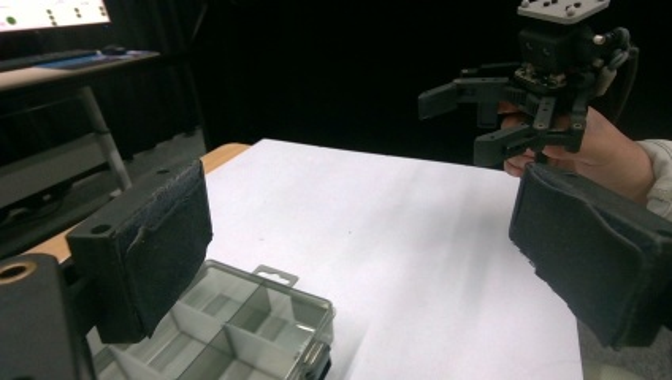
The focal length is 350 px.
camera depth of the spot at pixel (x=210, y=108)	149.5 centimetres
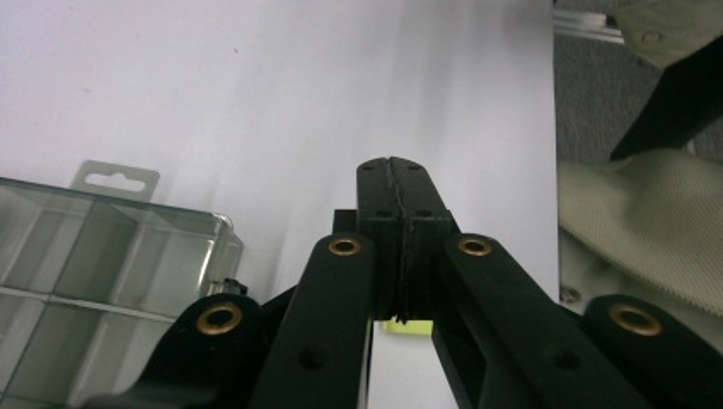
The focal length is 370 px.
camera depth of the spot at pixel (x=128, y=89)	24.9 centimetres
